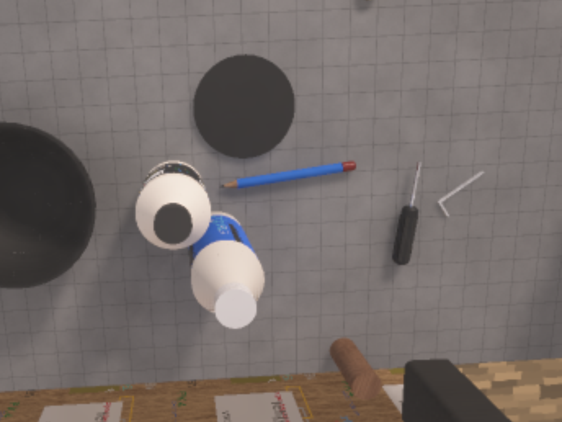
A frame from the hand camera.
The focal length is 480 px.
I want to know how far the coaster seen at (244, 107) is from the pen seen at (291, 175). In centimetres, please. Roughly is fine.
about 8 centimetres

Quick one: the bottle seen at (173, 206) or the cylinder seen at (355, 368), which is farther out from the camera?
the cylinder

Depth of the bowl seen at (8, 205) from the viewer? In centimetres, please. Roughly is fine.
about 45 centimetres

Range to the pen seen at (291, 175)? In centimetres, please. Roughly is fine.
about 50 centimetres

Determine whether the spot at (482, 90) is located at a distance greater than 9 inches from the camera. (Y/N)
Y

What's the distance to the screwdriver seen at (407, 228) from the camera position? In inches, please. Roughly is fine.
about 21 inches

